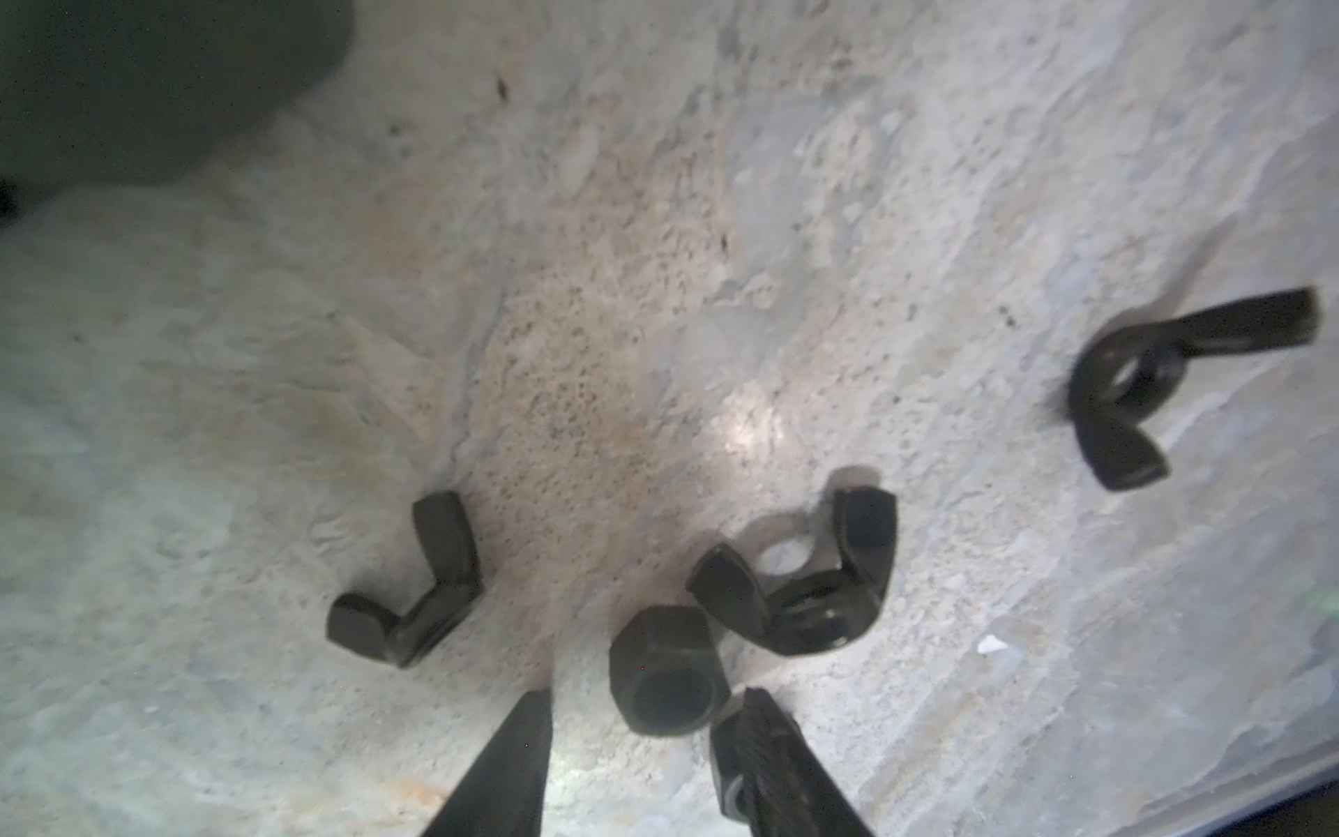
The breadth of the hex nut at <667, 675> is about 2cm.
